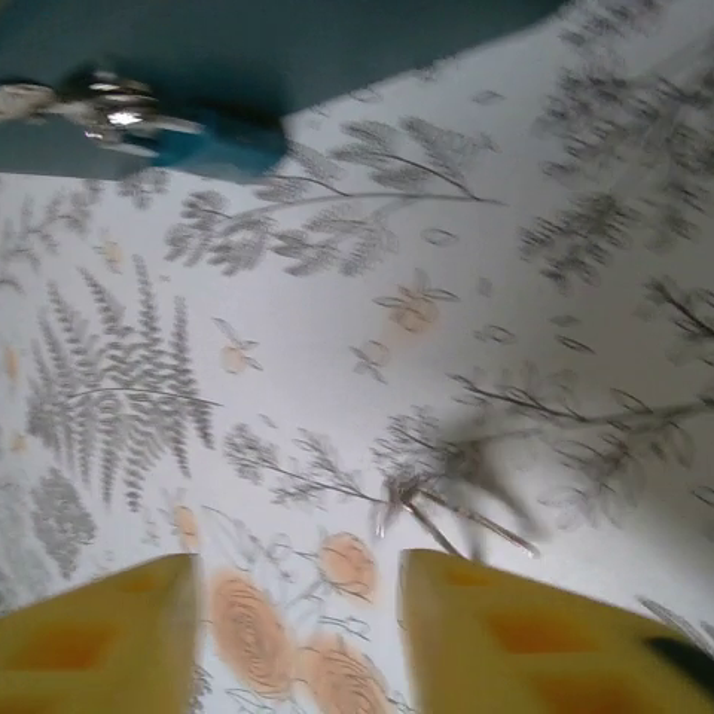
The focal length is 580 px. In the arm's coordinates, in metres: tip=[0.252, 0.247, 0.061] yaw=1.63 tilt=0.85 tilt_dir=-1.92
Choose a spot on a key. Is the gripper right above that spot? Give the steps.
Key: at (411, 493)
Spot straight below the gripper: (455, 497)
Gap right in the image ~ -0.011 m
Gap up in the image ~ -0.001 m
Image right, in the arm's axes = (cos(yaw), sin(yaw)) = (cos(1.63), sin(1.63)) = (-0.059, 0.998)
Image up, in the arm's axes = (-sin(yaw), cos(yaw)) = (-0.998, -0.059)
Move = gap right * image right + gap up * image up = -0.011 * (-0.059, 0.998) + (-0.001) * (-0.998, -0.059) = (0.002, -0.011) m
New position = tip + move = (0.252, 0.247) + (0.002, -0.011) = (0.254, 0.236) m
Length of the move = sqrt(0.002**2 + (-0.011)**2) = 0.011 m
Lined up (within 0.02 m)? 0.011 < 0.02, so yes
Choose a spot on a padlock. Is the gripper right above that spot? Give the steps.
Padlock: at (136, 119)
Spot straight below the gripper: (455, 497)
Gap right in the image ~ -0.049 m
Gap up in the image ~ 0.081 m
Image right, in the arm's axes = (cos(yaw), sin(yaw)) = (cos(1.63), sin(1.63)) = (-0.059, 0.998)
Image up, in the arm's axes = (-sin(yaw), cos(yaw)) = (-0.998, -0.059)
Move = gap right * image right + gap up * image up = -0.049 * (-0.059, 0.998) + 0.081 * (-0.998, -0.059) = (-0.078, -0.054) m
New position = tip + move = (0.252, 0.247) + (-0.078, -0.054) = (0.174, 0.193) m
Length of the move = sqrt((-0.078)**2 + (-0.054)**2) = 0.095 m
Lined up (within 0.02 m)? 0.095 >= 0.02, so no
